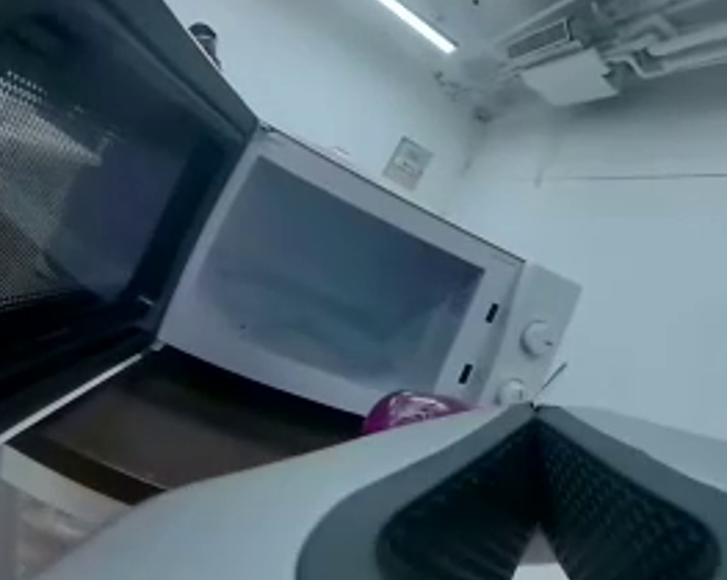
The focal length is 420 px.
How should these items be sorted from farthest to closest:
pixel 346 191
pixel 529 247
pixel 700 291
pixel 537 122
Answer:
pixel 537 122 > pixel 529 247 > pixel 700 291 > pixel 346 191

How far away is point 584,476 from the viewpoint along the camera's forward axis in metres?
0.081

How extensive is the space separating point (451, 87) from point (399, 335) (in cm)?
468.8

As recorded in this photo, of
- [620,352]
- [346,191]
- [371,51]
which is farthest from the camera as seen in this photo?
[371,51]

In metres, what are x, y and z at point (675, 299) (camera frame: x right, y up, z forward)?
(1.623, -0.130, 1.828)

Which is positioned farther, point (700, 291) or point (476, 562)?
point (700, 291)

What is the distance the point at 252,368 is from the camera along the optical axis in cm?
46.5

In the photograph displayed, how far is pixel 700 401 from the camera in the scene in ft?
5.096

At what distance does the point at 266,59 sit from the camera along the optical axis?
13.294 ft

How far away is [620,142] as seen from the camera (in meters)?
2.570

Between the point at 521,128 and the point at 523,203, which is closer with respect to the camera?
the point at 523,203

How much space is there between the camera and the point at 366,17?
161.42 inches

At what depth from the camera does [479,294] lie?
0.484 metres

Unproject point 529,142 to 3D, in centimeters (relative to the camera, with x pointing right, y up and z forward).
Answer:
(158.3, 146.4, 375.3)

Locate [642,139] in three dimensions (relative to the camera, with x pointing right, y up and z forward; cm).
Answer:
(193.1, 104.5, 236.1)

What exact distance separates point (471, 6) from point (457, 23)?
250mm

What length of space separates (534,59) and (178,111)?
3.476 m

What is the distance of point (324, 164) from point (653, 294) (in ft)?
7.392

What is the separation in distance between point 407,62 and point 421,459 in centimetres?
501.4

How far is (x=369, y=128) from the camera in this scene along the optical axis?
177.08 inches

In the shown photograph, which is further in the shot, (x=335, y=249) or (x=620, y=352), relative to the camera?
(x=620, y=352)

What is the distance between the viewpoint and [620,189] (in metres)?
2.440

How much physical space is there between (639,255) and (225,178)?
2475 millimetres
